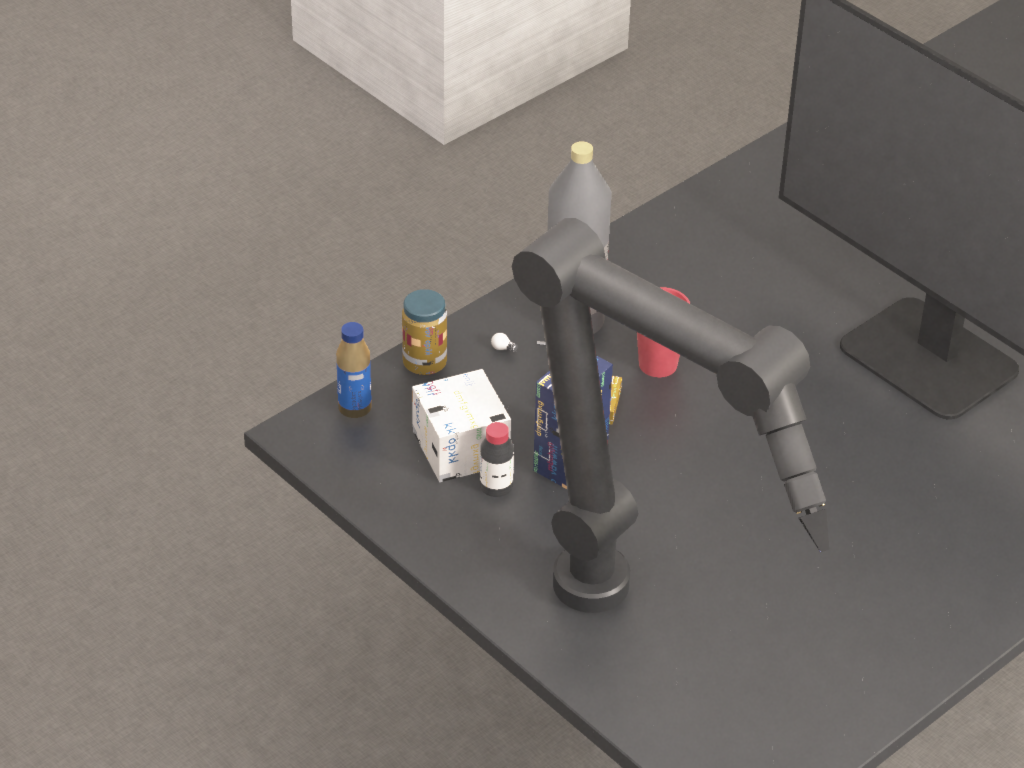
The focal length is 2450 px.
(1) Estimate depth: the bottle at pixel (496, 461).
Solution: 10.7 feet.
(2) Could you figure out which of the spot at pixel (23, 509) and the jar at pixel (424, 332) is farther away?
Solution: The spot at pixel (23, 509).
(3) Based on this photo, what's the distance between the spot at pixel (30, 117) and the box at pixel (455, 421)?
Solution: 6.8 feet.
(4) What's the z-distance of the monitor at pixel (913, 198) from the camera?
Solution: 11.1 feet.
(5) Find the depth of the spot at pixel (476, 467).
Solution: 11.0 feet.
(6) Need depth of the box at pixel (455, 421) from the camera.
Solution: 10.8 feet.
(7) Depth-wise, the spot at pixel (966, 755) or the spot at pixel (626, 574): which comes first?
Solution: The spot at pixel (626, 574).
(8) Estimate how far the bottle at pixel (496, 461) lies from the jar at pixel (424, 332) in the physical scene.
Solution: 0.8 feet.
